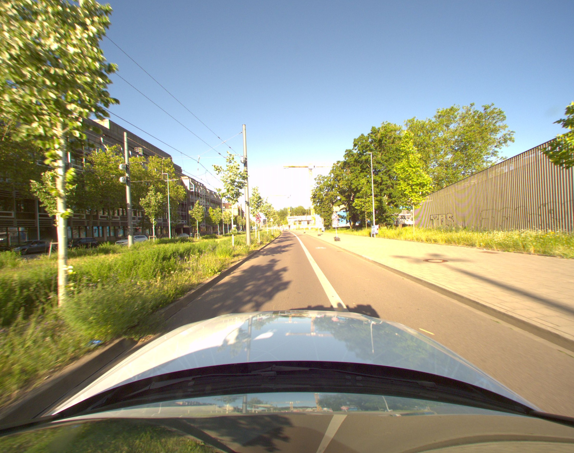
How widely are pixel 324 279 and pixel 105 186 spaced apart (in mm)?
37305

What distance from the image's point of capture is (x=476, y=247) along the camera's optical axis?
10.5 meters

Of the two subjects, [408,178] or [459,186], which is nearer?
[408,178]

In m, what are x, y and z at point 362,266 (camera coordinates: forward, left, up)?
(8.66, -2.96, -1.54)

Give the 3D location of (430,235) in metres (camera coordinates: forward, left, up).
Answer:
(14.57, -9.46, -0.59)

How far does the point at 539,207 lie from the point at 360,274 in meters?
16.6

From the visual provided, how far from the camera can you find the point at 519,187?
16.0 meters

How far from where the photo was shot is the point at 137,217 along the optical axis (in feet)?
169

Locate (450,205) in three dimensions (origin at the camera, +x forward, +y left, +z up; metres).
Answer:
(23.92, -17.71, 2.20)

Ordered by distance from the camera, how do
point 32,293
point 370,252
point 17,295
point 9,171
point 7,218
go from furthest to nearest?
point 7,218 → point 9,171 → point 370,252 → point 32,293 → point 17,295

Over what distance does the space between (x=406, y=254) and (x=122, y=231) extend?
2221 inches

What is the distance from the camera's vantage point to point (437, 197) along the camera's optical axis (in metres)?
26.3

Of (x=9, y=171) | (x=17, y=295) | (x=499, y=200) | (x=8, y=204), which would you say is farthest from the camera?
(x=8, y=204)

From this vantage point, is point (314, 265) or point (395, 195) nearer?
point (314, 265)

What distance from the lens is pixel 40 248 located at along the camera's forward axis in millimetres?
26208

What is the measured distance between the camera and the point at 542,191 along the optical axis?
14.5m

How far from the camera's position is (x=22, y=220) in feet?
106

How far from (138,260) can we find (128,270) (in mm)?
475

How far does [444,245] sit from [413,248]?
1.79 metres

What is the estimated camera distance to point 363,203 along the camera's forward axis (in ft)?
98.8

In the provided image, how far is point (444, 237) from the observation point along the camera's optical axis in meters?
13.3

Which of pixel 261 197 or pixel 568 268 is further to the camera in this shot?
pixel 261 197

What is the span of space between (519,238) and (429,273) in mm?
6890
